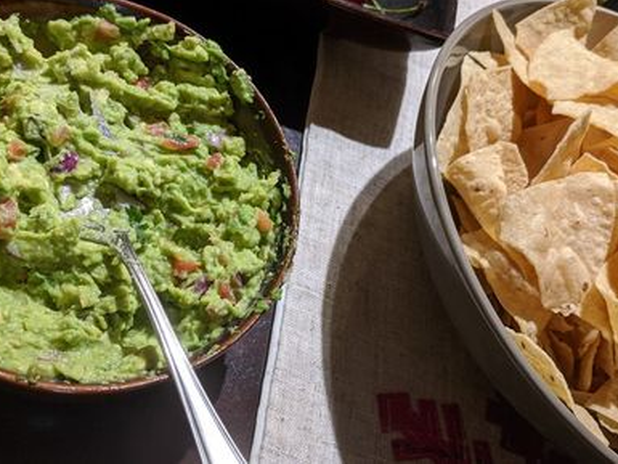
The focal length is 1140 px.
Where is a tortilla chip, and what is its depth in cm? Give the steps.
Position in the image: (562, 235)
Edges: (556, 312), (565, 177)
Apparent span = √((565 − 556)² + (312 − 177)²) = 135 px
True span ≈ 6.3 cm
Depth = focal length × true span ÷ apparent span = 1140 × 6.3 ÷ 135 = 53.2 cm
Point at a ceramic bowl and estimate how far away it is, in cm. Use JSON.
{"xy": [39, 12], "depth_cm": 52.5}
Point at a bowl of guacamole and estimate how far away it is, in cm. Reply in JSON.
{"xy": [26, 172], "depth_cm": 48.5}
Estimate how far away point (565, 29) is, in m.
0.602
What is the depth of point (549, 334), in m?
0.528
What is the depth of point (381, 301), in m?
0.562
